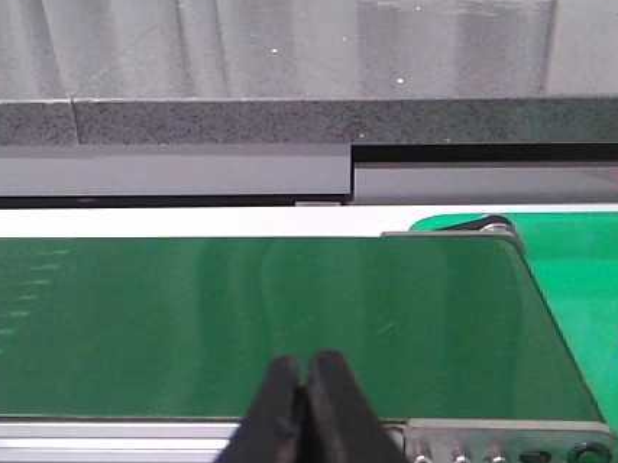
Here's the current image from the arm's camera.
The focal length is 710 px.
### How far is point (605, 266) from where the picture was taken?
[A] 725 millimetres
[B] 1051 millimetres
[C] 500 millimetres
[D] 345 millimetres
C

### Between point (453, 252) and point (293, 214), which is at greater depth?
[A] point (293, 214)
[B] point (453, 252)
A

### For this image, determine the depth of point (569, 317).
[A] 453 millimetres
[B] 789 millimetres
[C] 1375 millimetres
A

